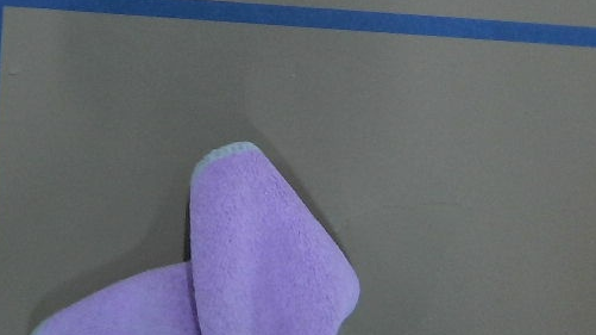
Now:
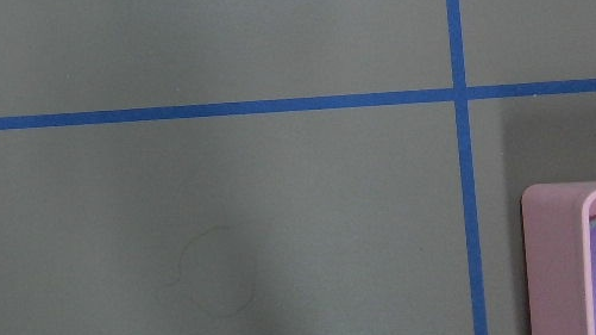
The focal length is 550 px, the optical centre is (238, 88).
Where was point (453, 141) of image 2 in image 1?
out of view
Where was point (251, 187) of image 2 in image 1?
[449, 152]
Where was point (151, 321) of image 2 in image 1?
out of view
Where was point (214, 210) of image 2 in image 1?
[388, 180]
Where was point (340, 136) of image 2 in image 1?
[594, 91]
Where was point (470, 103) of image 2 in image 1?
out of view
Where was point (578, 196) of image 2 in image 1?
out of view
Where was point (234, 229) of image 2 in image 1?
[415, 212]
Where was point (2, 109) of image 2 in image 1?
out of view
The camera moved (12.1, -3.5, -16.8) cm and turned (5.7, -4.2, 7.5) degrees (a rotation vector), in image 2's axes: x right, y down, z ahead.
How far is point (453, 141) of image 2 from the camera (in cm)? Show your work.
Same point in image 1: out of view, so can't triangulate
Depth ≈ 43.1 cm
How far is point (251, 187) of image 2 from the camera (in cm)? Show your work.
Same point in image 1: (449, 152)
Lens distortion: small
Corrected for the turn = (449, 152) rotated by (-5.7, 4.2, -7.5) degrees = (511, 179)
Shift in x = 511 - 251 = 260 px
Pixels from centre = 511 - 238 = 273 px
Depth = (focal length × move right - pixels from centre × move ahead) / shift = (550 × 12.1 - 273 × (-16.8)) / 260 = (6655 - (-4586.4)) / 260 = 11241.4 / 260 = 43.2 cm
